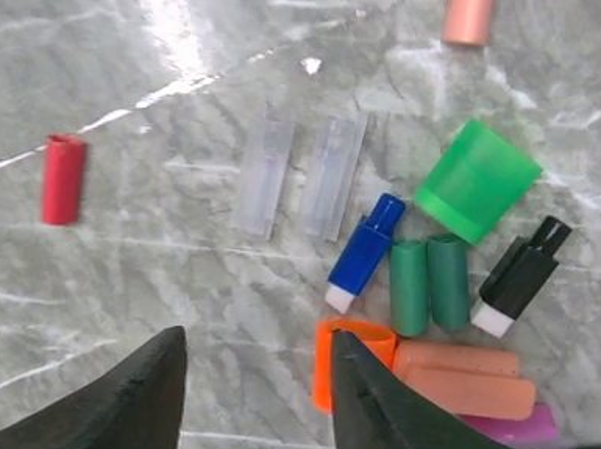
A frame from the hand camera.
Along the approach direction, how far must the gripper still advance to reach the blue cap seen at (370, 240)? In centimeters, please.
5.1 cm

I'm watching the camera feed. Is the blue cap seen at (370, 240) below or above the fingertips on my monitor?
above

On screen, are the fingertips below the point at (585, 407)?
no

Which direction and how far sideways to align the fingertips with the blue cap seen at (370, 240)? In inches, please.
1.4 in to the right

